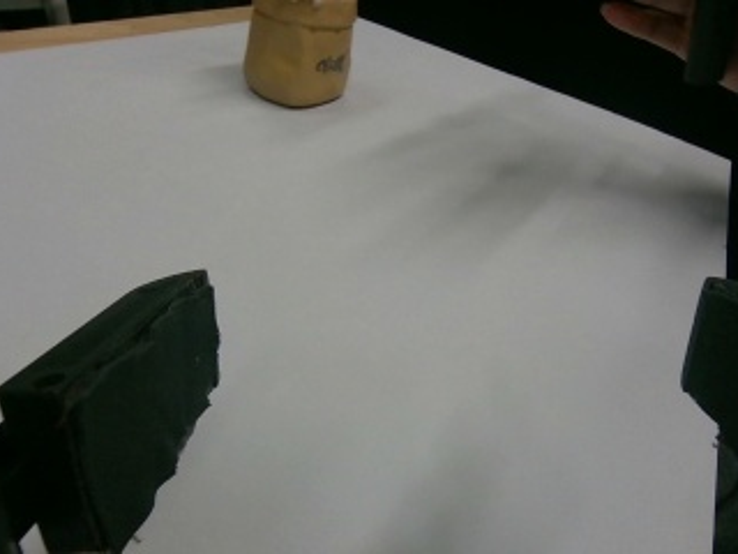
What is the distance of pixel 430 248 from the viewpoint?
27.9 cm

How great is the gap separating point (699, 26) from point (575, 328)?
0.685 feet

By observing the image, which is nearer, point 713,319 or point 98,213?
point 713,319

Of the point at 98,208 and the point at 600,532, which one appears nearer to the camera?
the point at 600,532

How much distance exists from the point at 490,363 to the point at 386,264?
0.250ft

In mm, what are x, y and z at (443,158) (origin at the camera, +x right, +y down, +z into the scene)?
(57, -89, 372)

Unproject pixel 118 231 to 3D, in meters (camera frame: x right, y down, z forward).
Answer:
(-0.119, -0.022, 0.248)

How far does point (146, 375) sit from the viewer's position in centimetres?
7.2

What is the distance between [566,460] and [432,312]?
0.088 m

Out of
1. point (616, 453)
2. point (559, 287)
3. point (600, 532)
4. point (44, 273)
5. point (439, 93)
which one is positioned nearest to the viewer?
point (600, 532)

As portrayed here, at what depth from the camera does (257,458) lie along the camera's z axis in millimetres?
170

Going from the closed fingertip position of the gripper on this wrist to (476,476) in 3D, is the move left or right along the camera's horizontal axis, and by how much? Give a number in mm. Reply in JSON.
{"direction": "right", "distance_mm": 21}

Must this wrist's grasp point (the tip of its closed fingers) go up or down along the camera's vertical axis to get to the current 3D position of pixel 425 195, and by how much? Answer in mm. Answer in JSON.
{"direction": "up", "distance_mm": 61}

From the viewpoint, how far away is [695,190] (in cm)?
41.0

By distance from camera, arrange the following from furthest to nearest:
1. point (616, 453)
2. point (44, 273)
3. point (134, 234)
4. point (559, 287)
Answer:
point (559, 287) > point (134, 234) > point (44, 273) > point (616, 453)

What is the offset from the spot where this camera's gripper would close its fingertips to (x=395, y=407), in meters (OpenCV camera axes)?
(-0.007, 0.043, 0.082)

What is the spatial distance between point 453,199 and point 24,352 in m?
0.240

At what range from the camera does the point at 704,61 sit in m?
0.297

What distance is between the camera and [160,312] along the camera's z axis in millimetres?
78

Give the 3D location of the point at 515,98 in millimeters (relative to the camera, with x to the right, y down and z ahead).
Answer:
(152, -184, 506)

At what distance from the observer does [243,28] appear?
523 mm

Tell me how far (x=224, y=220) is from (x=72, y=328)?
0.305ft

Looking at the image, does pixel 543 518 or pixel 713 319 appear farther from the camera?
pixel 543 518

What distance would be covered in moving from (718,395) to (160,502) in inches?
5.93

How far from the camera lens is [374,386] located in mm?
201

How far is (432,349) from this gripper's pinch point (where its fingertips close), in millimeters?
112

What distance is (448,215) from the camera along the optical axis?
12.22 inches
